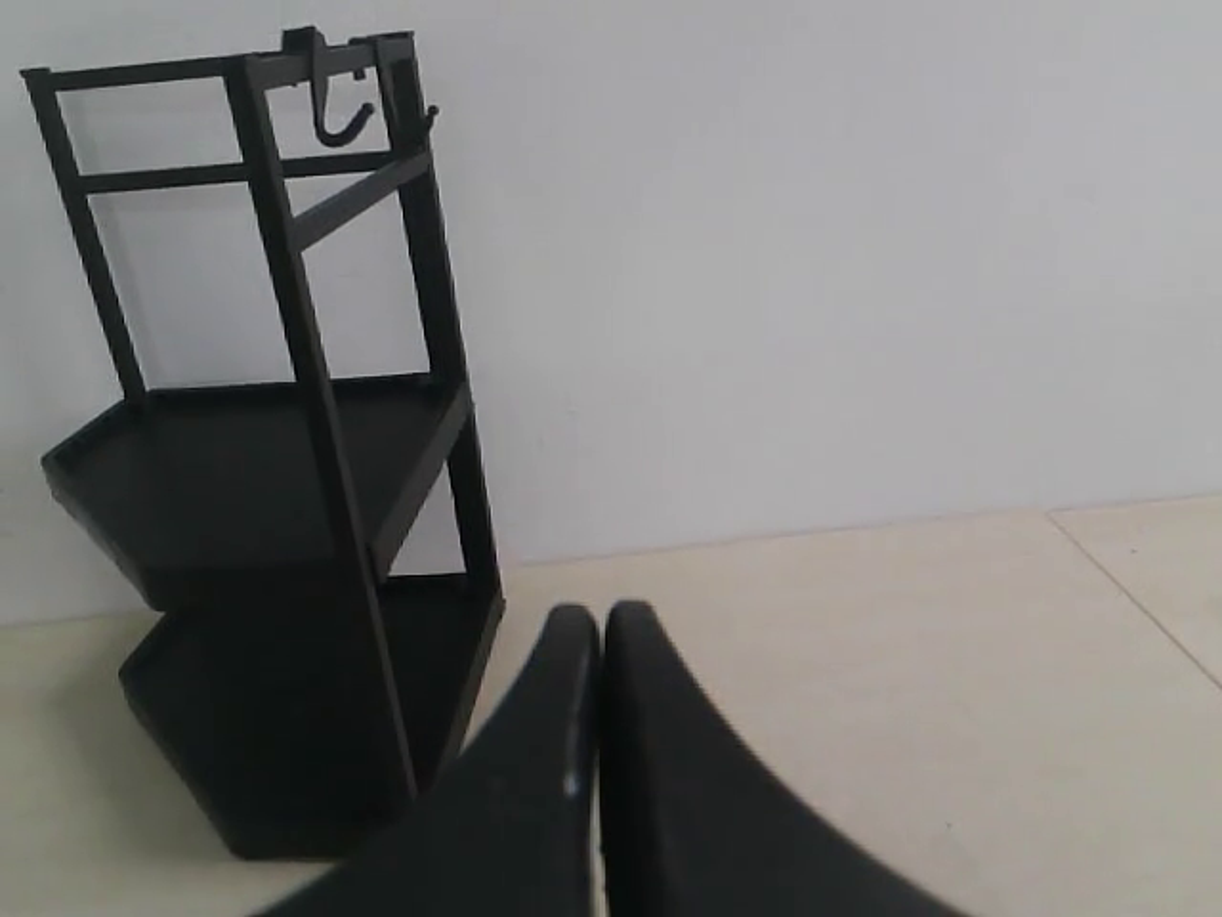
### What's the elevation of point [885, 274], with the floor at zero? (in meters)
0.203 m.

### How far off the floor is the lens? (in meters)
0.392 m.

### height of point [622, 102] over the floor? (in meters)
0.332 m.

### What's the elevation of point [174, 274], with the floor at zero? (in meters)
0.253 m.

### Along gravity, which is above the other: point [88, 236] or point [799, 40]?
Point [799, 40].

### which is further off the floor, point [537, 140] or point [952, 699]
Point [537, 140].

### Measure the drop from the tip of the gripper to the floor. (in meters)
0.314 m.

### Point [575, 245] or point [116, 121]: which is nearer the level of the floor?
Point [575, 245].

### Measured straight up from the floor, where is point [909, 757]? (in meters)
0.000 m.

